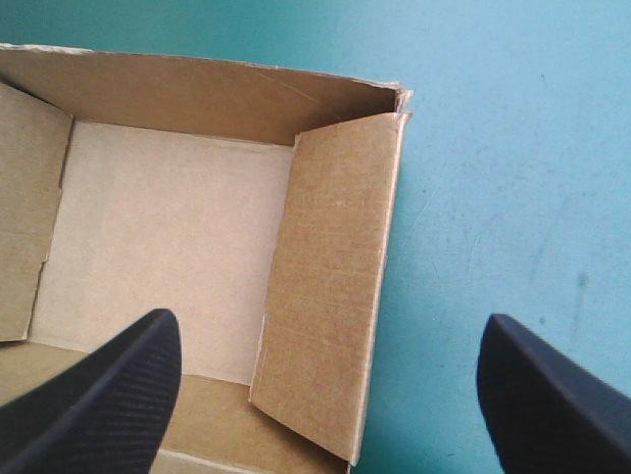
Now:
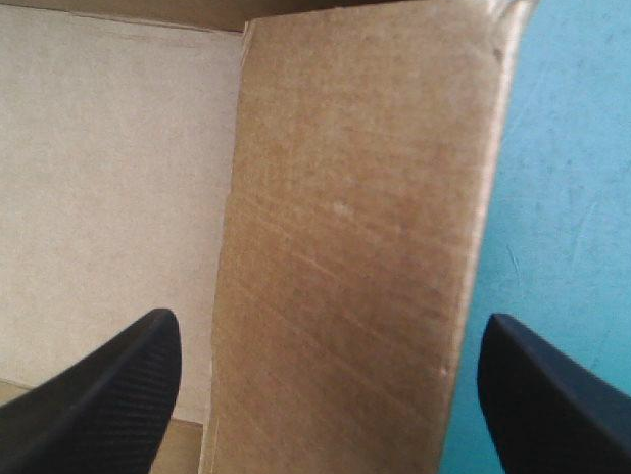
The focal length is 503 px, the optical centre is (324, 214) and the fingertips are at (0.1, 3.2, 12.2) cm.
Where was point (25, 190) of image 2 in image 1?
[149, 232]
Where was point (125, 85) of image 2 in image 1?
[219, 172]
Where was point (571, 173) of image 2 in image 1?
[464, 220]
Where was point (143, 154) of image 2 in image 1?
[224, 210]
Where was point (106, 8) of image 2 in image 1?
[215, 132]
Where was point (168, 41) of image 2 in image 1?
[247, 150]
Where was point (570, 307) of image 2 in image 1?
[470, 299]
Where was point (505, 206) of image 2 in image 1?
[430, 239]
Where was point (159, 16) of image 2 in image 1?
[242, 137]
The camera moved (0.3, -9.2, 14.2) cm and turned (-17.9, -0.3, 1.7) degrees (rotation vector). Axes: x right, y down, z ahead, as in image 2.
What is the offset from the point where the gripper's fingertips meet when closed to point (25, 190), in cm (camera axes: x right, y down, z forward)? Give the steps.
Same point in image 1: (149, 232)
Lens distortion: small
Without the rotation = (149, 232) rotated by (17.9, 0.3, -1.7) degrees = (144, 77)
Parallax in x = 144 - 25 = 119 px
Pixels from centre = 144 - 324 = -180 px
Depth = (focal length * move right - pixels from centre * move ahead) / parallax = (503 * 0.3 - (-180) * 14.2) / 119 = (150.9 - (-2556)) / 119 = 2706.9 / 119 = 22.7 cm
Right of the camera: about -13.3 cm
Down from the camera: about -1.1 cm
From the fingertips = (right, down, depth) - fingertips = (-13.3, -1.1, 22.7) - (0.1, 3.2, 12.2) = (-13.4, -4.3, 10.5) cm
Is that point where the fingertips would close? no
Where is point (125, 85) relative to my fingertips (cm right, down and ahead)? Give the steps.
Same point in image 1: (219, 172)
Lens distortion: small
Without the rotation = (219, 172) rotated by (17.9, 0.3, -1.7) degrees = (210, 8)
Parallax in x = 210 - 125 = 85 px
Pixels from centre = 210 - 324 = -114 px
Depth = (focal length * move right - pixels from centre * move ahead) / parallax = (503 * 0.3 - (-114) * 14.2) / 85 = (150.9 - (-1618.8)) / 85 = 1769.7 / 85 = 20.8 cm
Right of the camera = (x - centre x) * depth / focal length = (125 - 324) * 20.8 / 503 = -8.2 cm
Down from the camera = (y - centre y) * depth / focal length = (85 - 214) * 20.8 / 503 = -5.3 cm
From the fingertips = (right, down, depth) - fingertips = (-8.2, -5.3, 20.8) - (0.1, 3.2, 12.2) = (-8.3, -8.5, 8.6) cm
Is that point where the fingertips would close? no
